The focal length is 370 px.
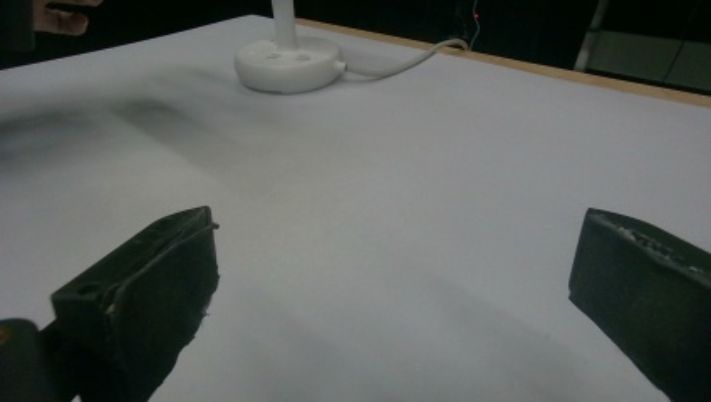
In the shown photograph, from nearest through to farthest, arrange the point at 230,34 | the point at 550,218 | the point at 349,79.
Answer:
the point at 550,218, the point at 349,79, the point at 230,34

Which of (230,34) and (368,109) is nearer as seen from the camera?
(368,109)

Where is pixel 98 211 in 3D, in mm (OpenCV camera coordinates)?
(-165, 7, 232)

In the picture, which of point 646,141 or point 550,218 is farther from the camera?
point 646,141

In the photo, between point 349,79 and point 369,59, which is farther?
point 369,59

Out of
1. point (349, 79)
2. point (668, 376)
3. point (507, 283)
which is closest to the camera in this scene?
point (668, 376)

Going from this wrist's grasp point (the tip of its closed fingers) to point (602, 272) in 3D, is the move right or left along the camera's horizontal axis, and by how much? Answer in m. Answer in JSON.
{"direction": "right", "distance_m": 0.044}

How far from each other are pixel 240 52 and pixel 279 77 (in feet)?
0.227

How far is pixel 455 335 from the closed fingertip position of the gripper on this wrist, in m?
0.082

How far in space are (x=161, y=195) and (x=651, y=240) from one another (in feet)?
0.842

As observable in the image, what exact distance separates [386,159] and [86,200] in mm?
208

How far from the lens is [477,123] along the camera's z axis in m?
0.319

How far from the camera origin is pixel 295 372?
150 millimetres

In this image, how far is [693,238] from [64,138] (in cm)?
45.8

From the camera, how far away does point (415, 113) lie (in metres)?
0.336

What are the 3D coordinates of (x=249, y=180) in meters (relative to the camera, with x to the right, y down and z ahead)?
(-0.075, -0.015, 0.258)

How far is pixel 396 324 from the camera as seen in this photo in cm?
16.7

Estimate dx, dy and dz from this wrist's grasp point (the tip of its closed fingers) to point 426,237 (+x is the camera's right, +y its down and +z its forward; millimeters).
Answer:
(33, 15, 99)

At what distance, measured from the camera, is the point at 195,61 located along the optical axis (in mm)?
461

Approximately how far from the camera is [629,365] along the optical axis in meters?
0.150

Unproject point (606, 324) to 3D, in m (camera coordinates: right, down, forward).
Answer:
(0.054, 0.026, 0.077)

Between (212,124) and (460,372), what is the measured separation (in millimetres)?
280

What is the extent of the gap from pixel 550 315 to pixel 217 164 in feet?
0.772

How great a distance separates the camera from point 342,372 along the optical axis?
150mm

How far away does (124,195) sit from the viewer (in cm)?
24.5

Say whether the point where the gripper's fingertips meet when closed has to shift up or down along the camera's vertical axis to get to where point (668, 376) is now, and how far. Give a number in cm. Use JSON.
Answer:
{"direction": "down", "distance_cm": 2.5}

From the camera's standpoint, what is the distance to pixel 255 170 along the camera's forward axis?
268 mm
